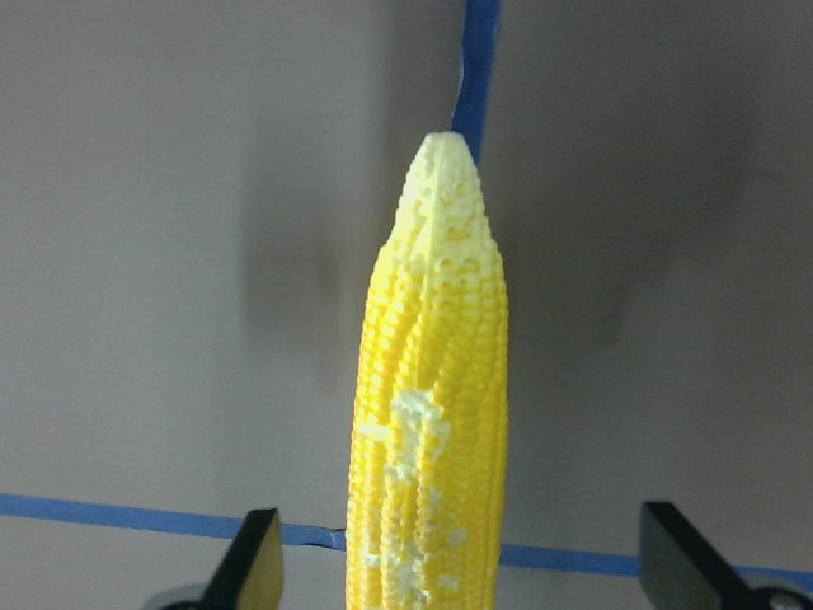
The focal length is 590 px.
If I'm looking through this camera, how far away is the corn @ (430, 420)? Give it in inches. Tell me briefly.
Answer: Roughly 6.5 inches.
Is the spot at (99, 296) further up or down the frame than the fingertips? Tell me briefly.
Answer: The spot at (99, 296) is further up in the frame.
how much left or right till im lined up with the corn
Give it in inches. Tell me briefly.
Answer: Probably 0.3 inches to the left.
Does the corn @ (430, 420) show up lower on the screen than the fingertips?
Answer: No.
